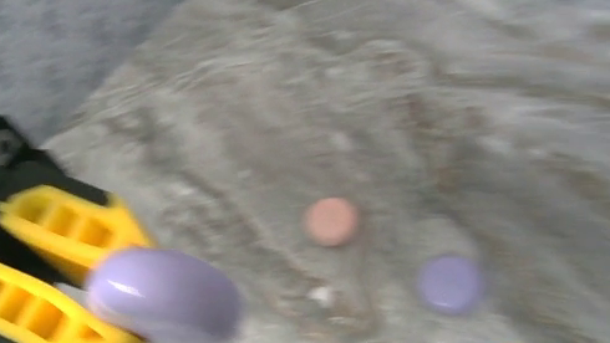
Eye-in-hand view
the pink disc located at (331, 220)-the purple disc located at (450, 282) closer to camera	the purple disc
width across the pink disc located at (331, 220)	51 mm
